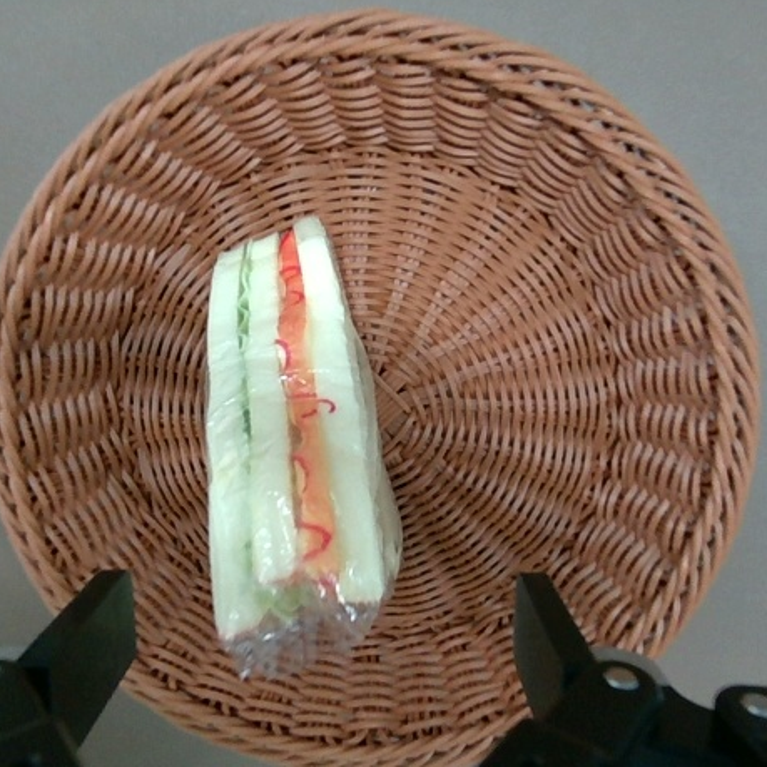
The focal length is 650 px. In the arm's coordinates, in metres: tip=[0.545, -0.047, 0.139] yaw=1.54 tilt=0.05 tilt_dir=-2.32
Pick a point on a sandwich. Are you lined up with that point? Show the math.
Sandwich: at (293, 452)
Going straight down, the gripper lands at: (335, 555)
Offset right in the picture ~ -0.014 m
Offset up in the picture ~ 0.025 m
Picture right, in the arm's axes = (cos(yaw), sin(yaw)) = (cos(1.54), sin(1.54)) = (0.031, 1.000)
Picture up, in the arm's axes = (-sin(yaw), cos(yaw)) = (-1.000, 0.031)
Move = offset right * picture right + offset up * picture up = -0.014 * (0.031, 1.000) + 0.025 * (-1.000, 0.031) = (-0.025, -0.013) m
Target = tip + move = (0.545, -0.047) + (-0.025, -0.013) = (0.520, -0.060) m
Length of the move = sqrt((-0.025)**2 + (-0.013)**2) = 0.028 m
Lined up (within 0.02 m)? 0.028 >= 0.02, so no
